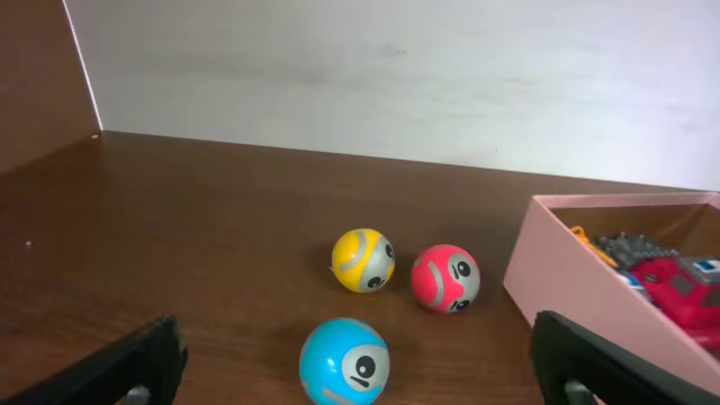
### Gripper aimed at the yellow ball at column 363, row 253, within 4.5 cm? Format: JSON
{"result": false}

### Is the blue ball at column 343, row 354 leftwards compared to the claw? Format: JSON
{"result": true}

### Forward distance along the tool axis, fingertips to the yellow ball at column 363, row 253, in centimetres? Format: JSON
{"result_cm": 19.7}

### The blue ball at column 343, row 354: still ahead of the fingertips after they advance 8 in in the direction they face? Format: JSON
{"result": false}

